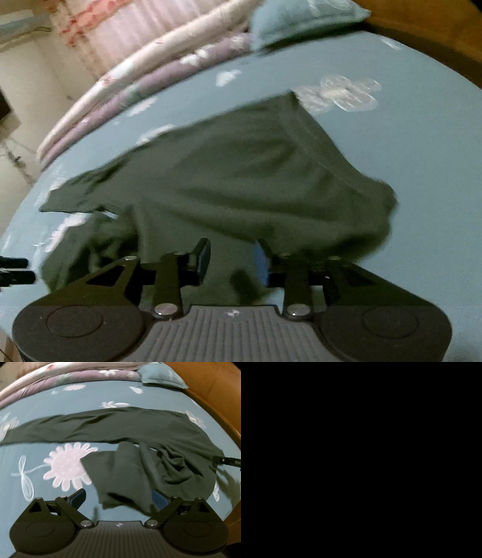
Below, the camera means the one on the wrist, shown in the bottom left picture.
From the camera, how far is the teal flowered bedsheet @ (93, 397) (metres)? 0.46 metres.
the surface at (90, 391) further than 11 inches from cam Yep.
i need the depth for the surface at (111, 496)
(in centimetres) 20 centimetres.
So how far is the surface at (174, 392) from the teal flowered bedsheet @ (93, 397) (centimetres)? 64 centimetres.
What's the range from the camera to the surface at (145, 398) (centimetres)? 49 centimetres.
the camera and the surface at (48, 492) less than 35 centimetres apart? Yep.
